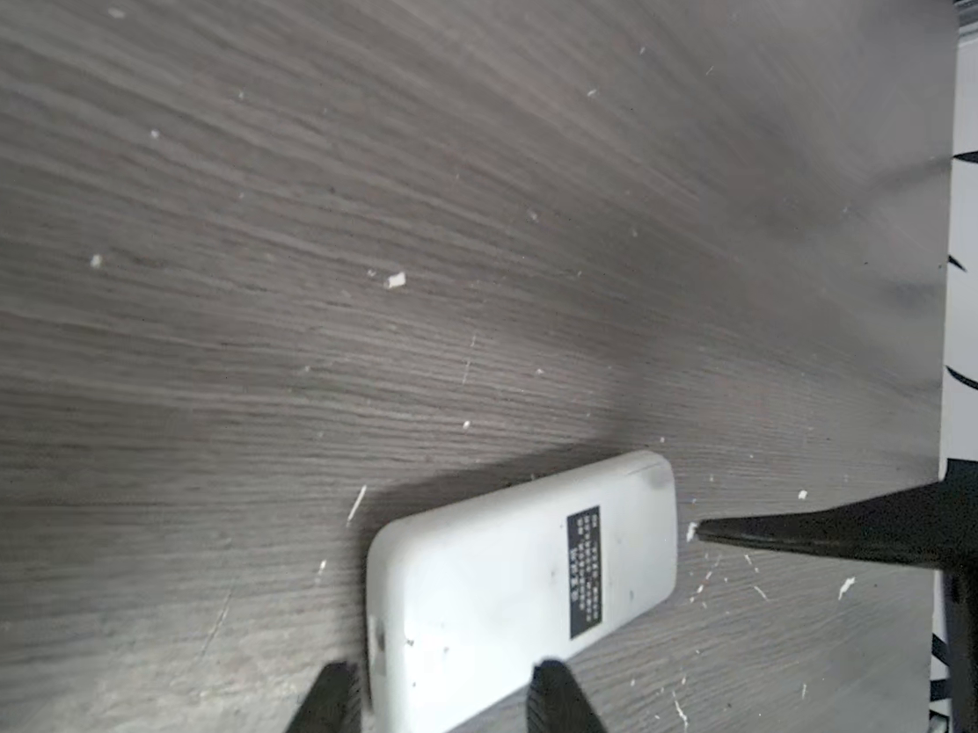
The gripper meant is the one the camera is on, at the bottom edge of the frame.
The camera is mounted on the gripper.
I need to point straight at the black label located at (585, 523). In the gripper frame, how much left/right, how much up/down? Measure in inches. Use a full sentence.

The sideways and vertical offset from the gripper's axis to the black label located at (585, 523) is 1.9 inches to the right and 1.5 inches down.

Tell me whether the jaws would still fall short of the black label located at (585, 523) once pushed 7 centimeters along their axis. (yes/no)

Yes

